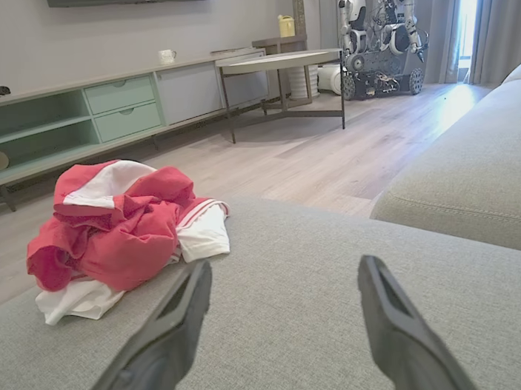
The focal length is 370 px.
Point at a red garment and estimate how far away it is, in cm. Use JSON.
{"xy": [105, 238], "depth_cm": 35.1}
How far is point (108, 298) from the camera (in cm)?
36.3
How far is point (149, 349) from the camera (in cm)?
7.5
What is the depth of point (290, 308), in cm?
31.7
